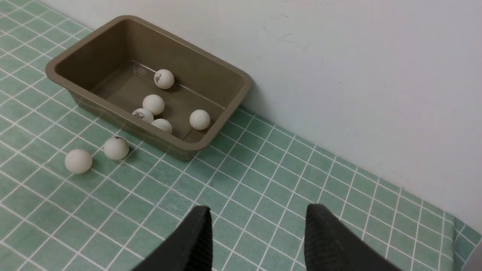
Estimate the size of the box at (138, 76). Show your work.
Actual size ≈ 30.3 cm
Opposite edges: (76, 43), (225, 123)
Size in pixels = √((225 - 76)² + (123 - 43)²) = 169 px
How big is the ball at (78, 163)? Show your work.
Actual size ≈ 3.9 cm
Opposite edges: (78, 148), (78, 173)
Size in pixels = 173 - 148 = 25 px
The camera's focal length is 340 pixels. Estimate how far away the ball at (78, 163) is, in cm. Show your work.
Depth = focal length · actual size / size in pixels = 340 · 3.9 / 25 = 53.0 cm
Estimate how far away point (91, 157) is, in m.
0.557
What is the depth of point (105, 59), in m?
0.672
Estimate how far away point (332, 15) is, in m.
0.522
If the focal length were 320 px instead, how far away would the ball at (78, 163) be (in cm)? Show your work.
Depth = focal length · actual size / size in pixels = 320 · 3.9 / 25 = 49.9 cm
